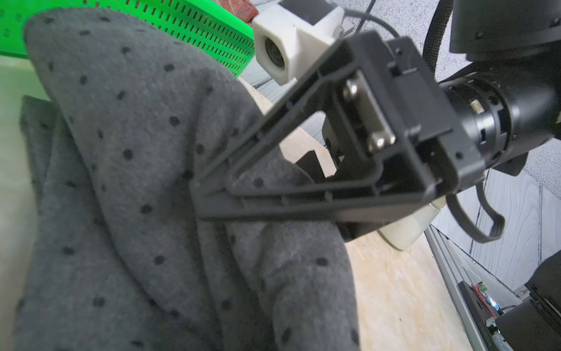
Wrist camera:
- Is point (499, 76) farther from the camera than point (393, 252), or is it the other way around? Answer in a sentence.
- Comparing point (393, 252) and point (499, 76), the more distant object is point (393, 252).
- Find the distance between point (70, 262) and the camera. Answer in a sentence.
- Along the camera's viewing axis, point (70, 262) is 0.099 m out.
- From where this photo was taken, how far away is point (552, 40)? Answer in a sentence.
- Point (552, 40) appears at a camera distance of 0.104 m.
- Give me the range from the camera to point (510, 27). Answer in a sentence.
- The distance from the camera to point (510, 27) comes out to 0.109 m.
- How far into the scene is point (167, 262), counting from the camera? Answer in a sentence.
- Point (167, 262) appears at a camera distance of 0.103 m.
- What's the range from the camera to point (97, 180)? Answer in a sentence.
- From the look of it, point (97, 180) is 0.105 m from the camera.
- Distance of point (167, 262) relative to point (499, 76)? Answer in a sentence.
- The vector from point (499, 76) to point (167, 262) has a length of 0.184 m.
